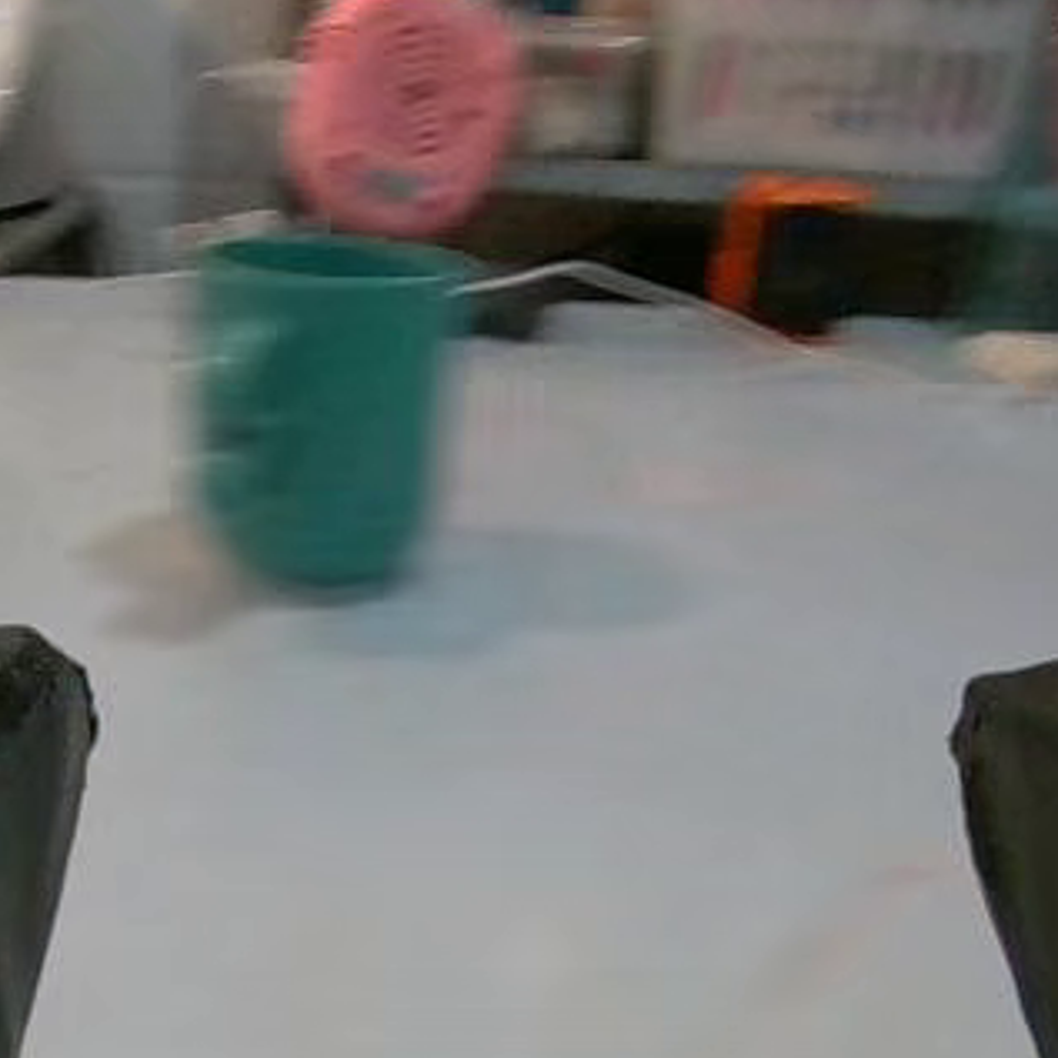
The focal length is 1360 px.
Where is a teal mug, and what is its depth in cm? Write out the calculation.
Pixel: (298, 408)
Endpoints: (197, 403), (440, 419)
Apparent span = √((440 - 197)² + (419 - 403)²) = 244 px
True span ≈ 6.7 cm
Distance from the camera = focal length · true span / apparent span = 1360 · 6.7 / 244 = 37.3 cm
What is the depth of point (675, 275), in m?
0.870
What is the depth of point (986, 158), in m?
0.828
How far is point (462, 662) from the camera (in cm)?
36.1
